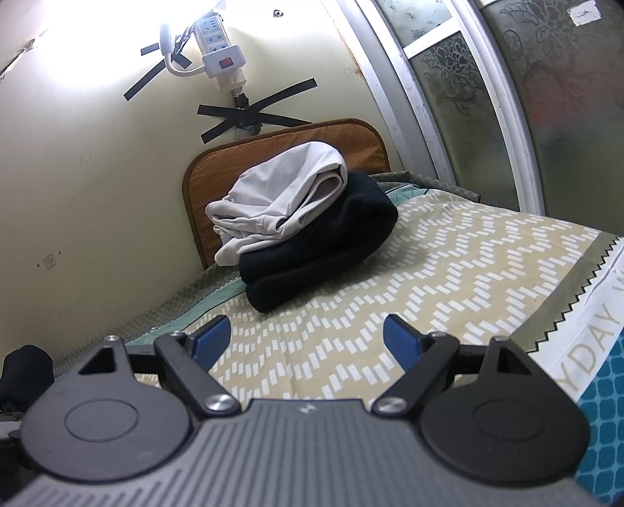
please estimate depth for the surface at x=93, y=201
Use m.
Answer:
Roughly 0.432 m from the viewpoint.
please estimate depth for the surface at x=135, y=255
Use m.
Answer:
Roughly 0.474 m from the viewpoint.
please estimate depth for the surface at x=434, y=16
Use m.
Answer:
Roughly 0.298 m from the viewpoint.
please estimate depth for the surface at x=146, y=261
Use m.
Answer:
Roughly 0.482 m from the viewpoint.
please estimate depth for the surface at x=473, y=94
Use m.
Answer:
Roughly 0.336 m from the viewpoint.
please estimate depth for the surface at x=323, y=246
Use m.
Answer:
Roughly 0.282 m from the viewpoint.
